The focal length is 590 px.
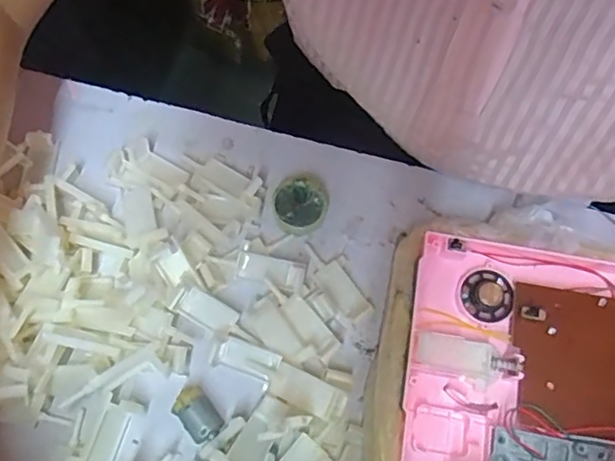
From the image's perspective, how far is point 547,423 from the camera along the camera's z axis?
29.7 centimetres

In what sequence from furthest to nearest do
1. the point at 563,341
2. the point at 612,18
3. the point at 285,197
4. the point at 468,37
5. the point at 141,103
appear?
the point at 141,103 → the point at 285,197 → the point at 563,341 → the point at 468,37 → the point at 612,18

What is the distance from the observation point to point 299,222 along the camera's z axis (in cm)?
35.2

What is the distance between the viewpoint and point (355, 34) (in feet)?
0.913

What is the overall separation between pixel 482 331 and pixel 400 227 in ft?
0.272

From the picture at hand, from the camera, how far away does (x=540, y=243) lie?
0.328 metres

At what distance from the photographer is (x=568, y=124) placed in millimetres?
283

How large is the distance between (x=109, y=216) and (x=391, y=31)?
20.1 cm

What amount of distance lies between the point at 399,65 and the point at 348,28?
0.033 metres

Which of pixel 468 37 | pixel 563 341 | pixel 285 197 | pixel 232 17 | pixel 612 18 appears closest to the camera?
pixel 612 18

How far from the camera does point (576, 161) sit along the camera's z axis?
0.943ft

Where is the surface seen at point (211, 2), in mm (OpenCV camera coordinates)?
(-189, -449, 1132)

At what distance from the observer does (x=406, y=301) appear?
0.311m

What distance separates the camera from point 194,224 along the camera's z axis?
0.358 metres

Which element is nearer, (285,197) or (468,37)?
(468,37)

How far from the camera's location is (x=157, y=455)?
12.83 inches

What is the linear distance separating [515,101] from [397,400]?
0.158 m

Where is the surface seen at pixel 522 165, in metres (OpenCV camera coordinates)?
(0.113, -0.035, 0.309)

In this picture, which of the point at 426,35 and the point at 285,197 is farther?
the point at 285,197

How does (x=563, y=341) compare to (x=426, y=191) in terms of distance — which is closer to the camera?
(x=563, y=341)

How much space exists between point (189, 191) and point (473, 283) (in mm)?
179

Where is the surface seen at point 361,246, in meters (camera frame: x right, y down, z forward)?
(0.033, 0.010, 0.365)

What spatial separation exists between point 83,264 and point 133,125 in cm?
10.3
